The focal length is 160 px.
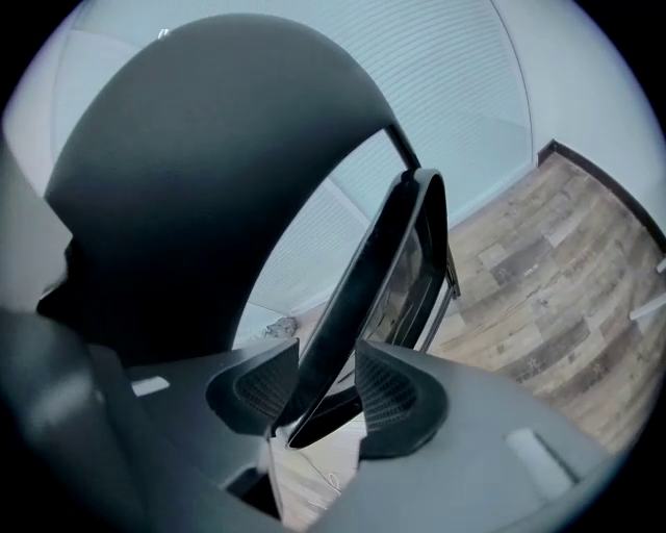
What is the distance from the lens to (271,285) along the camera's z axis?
1095mm

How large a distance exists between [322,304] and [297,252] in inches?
27.37

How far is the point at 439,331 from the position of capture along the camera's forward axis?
63.8 cm

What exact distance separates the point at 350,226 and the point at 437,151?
52.1 centimetres

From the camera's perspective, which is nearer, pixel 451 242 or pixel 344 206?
pixel 344 206

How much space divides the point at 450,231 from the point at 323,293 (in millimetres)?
980

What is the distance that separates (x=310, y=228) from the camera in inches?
29.66

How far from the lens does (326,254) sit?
90.6 cm

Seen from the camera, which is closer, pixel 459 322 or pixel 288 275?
pixel 459 322

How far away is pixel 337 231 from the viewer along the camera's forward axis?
0.781m

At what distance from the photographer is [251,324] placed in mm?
1550

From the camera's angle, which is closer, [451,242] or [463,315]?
[463,315]

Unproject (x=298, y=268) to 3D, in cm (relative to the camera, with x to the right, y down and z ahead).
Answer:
(-21.3, 2.3, 97.2)

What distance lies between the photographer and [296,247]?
2.747 ft

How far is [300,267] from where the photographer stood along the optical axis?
3.177 feet

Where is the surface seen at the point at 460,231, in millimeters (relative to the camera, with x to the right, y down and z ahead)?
(745, -190, 756)

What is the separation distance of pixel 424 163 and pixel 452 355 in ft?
2.787

